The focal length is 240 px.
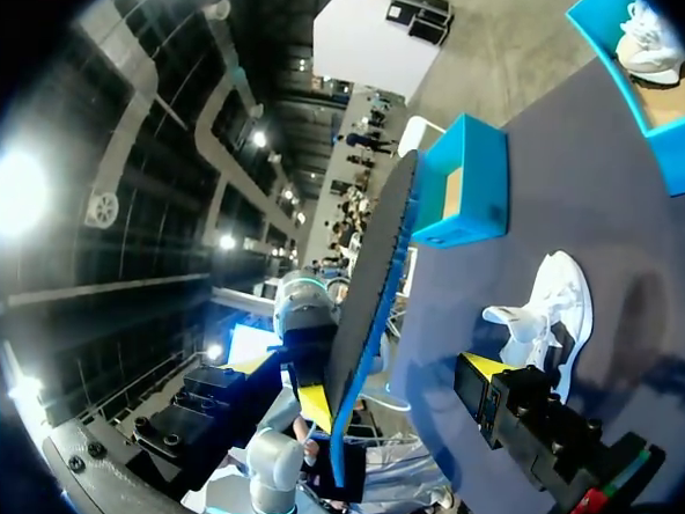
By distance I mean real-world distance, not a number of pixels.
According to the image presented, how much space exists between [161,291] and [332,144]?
20.504 ft

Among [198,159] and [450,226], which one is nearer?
[450,226]

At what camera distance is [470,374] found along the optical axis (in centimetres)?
8.2

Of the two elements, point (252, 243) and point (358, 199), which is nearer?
point (358, 199)

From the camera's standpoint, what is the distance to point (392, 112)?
6.185 m

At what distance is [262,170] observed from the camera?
7.073 meters

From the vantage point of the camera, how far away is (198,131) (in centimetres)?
409.5

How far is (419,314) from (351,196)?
6.022 meters

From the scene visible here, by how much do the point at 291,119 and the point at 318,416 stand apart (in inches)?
324.44

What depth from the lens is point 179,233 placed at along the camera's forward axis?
4.502 m

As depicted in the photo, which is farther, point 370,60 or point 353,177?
point 353,177

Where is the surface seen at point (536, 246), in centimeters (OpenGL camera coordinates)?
(37.8, 2.6, -36.8)

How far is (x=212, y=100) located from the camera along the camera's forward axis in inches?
160.17

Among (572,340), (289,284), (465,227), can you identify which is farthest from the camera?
(465,227)

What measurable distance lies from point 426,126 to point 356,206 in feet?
14.515

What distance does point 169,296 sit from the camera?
4.400 metres

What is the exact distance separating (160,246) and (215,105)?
3.278 meters

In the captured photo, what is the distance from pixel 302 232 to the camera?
7.242 meters

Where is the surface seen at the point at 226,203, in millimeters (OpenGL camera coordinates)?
(-3112, 1435, -5863)

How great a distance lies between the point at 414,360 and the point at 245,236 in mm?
6981

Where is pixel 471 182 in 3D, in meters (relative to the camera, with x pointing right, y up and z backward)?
(0.282, 0.170, -0.469)

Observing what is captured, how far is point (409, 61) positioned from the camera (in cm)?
399.7

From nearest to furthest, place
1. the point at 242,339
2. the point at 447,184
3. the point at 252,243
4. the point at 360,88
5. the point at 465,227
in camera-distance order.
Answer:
1. the point at 465,227
2. the point at 447,184
3. the point at 242,339
4. the point at 360,88
5. the point at 252,243
